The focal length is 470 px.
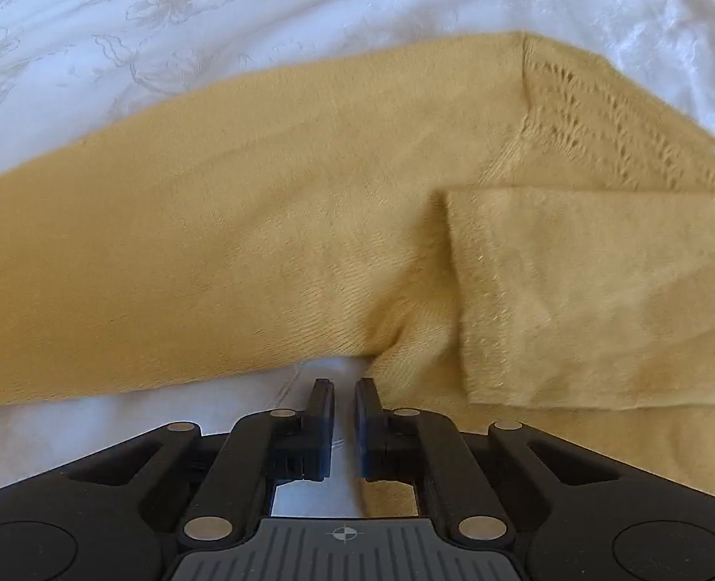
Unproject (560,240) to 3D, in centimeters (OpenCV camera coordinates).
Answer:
(8.1, -1.9, 17.2)

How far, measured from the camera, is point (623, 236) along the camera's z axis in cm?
17.3

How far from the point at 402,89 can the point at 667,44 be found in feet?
0.71

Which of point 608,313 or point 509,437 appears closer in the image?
point 509,437

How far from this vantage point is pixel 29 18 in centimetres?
24.6

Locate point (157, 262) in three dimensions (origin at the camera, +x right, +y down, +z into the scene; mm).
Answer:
(-75, -10, 164)

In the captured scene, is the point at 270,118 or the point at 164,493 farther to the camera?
the point at 270,118

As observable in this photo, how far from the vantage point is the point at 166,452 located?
0.268ft

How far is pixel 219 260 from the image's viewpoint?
0.17 metres

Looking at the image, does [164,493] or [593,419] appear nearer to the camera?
[164,493]

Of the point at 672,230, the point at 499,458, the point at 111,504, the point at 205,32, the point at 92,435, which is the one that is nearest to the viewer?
the point at 111,504

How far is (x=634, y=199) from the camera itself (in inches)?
7.08

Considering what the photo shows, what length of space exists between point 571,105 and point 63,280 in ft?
0.80

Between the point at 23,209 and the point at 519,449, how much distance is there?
21.8cm

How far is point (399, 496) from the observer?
0.452 ft

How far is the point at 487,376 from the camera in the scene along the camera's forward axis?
15.2cm

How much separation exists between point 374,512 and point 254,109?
0.17 metres

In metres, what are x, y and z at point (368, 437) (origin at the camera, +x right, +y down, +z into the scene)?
(0.003, 0.033, 0.102)

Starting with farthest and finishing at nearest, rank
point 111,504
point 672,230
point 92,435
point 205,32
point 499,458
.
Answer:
point 205,32 → point 672,230 → point 92,435 → point 499,458 → point 111,504

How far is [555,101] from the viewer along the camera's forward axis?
0.20m

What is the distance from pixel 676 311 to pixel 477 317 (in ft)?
0.29

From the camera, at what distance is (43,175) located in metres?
0.18

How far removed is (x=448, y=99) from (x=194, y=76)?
0.13 meters
